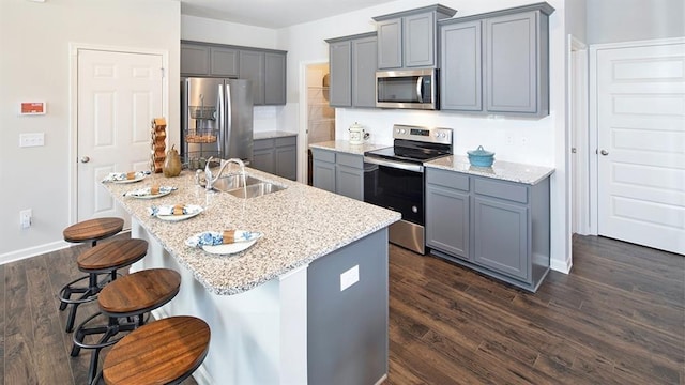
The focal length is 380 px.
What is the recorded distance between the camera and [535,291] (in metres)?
3.03

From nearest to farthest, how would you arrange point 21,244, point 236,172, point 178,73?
point 236,172, point 21,244, point 178,73

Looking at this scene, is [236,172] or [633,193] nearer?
[236,172]

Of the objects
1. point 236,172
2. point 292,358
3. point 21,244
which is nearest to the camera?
point 292,358

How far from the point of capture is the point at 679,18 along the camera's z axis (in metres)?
3.47

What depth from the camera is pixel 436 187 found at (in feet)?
11.6

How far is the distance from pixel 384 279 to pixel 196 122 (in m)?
3.64

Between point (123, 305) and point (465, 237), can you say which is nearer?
point (123, 305)

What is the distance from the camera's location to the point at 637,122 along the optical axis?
3818 millimetres

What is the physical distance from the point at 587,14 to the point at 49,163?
5.59m

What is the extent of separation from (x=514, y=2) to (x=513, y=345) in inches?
112

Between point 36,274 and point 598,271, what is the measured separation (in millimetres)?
4937

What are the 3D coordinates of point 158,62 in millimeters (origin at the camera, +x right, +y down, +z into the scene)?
(-2067, -1464, 4297)

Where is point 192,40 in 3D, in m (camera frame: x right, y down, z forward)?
(-2.04, -2.07, 5.19)

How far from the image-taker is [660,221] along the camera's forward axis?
3.80m

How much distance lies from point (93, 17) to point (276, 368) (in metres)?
4.02

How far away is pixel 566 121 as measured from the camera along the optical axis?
3227mm

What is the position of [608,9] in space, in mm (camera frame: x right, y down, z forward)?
(2658, -1835, 3814)

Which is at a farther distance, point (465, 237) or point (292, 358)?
point (465, 237)

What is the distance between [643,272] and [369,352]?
288 cm

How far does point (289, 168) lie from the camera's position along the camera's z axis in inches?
239

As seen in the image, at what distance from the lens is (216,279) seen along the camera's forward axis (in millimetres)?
1292

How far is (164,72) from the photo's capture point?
14.3ft
